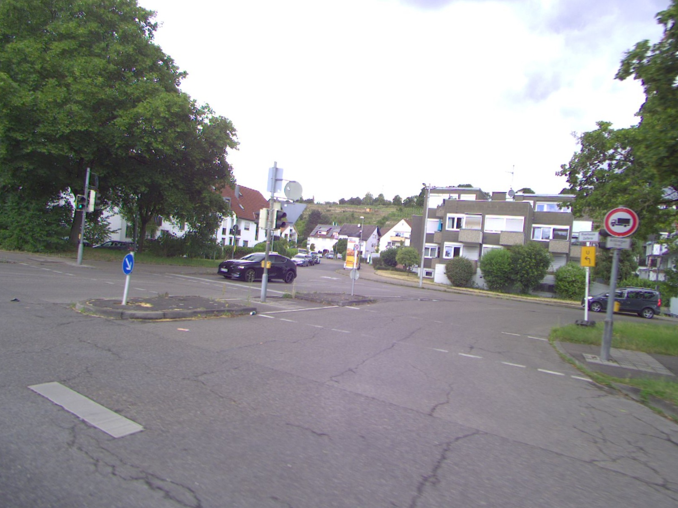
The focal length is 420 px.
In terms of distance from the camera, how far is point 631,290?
2604cm

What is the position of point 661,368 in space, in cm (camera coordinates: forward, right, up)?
(813, 647, -221)

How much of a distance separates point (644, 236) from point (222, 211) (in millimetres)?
23527

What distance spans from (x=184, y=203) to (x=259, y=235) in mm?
46961

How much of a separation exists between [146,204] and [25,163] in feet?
33.8

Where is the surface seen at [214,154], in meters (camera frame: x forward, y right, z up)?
(23.26, -6.79, 5.25)

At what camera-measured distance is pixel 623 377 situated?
7.10m

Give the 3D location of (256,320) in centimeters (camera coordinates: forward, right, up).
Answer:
(933, -184, -143)

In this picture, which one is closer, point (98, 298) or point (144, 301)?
point (144, 301)

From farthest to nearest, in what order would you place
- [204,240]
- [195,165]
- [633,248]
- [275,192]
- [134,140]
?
[633,248]
[204,240]
[195,165]
[134,140]
[275,192]

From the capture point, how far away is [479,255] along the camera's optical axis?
39939mm

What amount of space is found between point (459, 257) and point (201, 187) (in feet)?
80.3

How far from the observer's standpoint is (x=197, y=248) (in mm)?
27533

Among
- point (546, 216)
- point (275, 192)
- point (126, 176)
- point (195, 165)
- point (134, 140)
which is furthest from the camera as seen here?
point (546, 216)

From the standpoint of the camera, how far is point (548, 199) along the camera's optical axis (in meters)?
44.4

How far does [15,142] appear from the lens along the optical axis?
16.2 m

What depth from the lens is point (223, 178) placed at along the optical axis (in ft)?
76.6

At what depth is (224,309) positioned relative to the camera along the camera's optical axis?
958cm

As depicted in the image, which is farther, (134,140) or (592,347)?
(134,140)

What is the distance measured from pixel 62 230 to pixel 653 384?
2339 centimetres

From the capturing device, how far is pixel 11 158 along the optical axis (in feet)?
55.6

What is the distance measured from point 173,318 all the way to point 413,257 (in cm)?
3715
